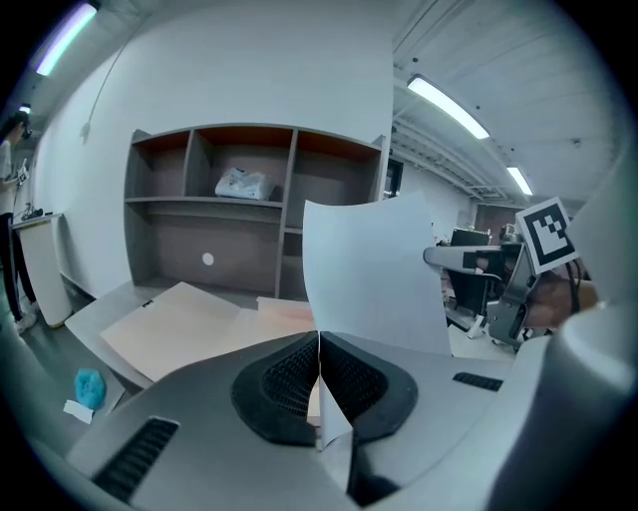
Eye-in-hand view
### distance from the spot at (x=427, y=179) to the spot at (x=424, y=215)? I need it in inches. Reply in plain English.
It comes to 167.0 inches.

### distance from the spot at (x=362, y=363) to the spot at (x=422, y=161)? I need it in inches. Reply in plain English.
It comes to 163.0 inches.

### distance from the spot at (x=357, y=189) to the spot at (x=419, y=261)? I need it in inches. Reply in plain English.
It comes to 16.5 inches.

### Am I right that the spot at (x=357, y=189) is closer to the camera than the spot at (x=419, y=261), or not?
No

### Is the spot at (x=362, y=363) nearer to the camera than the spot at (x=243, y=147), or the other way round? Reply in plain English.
The spot at (x=362, y=363) is in front.

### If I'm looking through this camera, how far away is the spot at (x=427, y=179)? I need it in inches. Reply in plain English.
It's roughly 118.6 inches from the lens.

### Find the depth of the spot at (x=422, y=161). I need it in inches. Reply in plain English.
Roughly 104.5 inches.

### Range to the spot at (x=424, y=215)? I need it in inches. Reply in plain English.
I'd say 7.9 inches.

